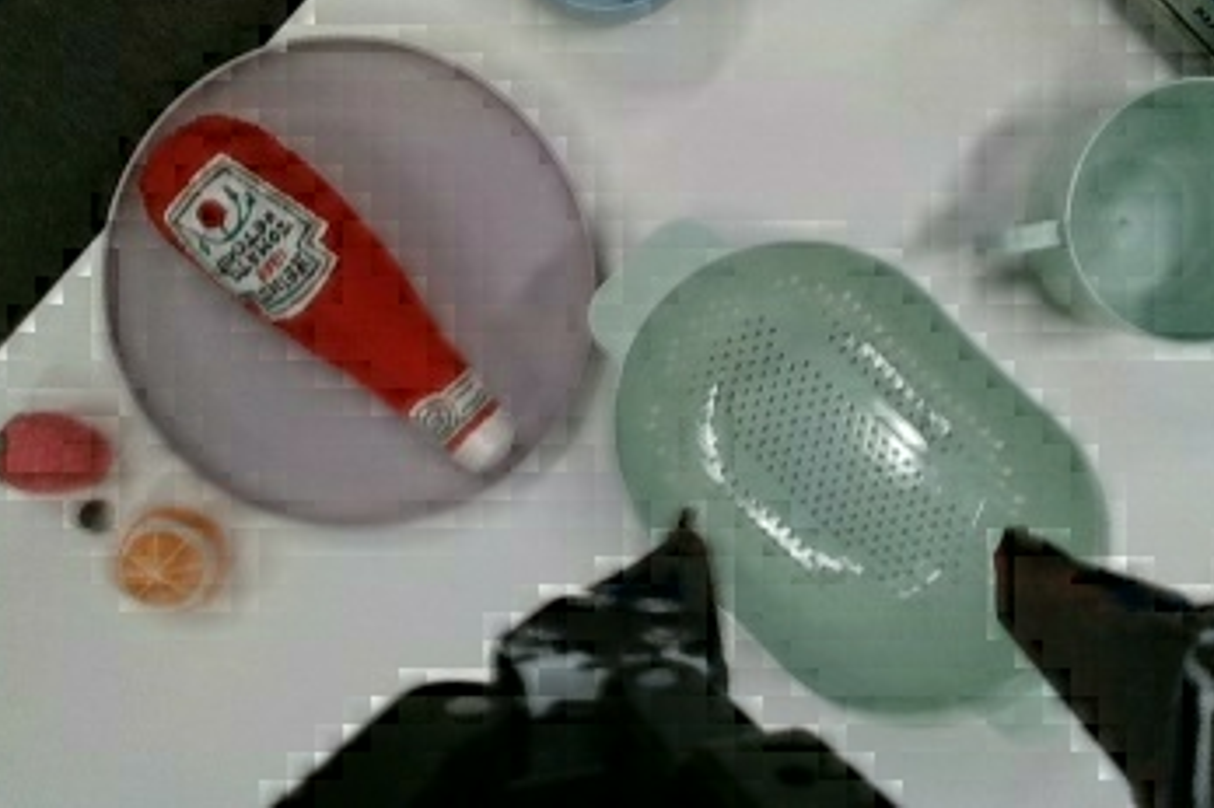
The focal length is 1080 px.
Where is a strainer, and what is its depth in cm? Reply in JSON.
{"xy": [858, 477], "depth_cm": 52.4}
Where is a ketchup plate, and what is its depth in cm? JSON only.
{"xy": [271, 442], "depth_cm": 56.4}
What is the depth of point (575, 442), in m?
0.578
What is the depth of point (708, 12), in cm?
58.7
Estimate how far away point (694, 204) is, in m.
0.582
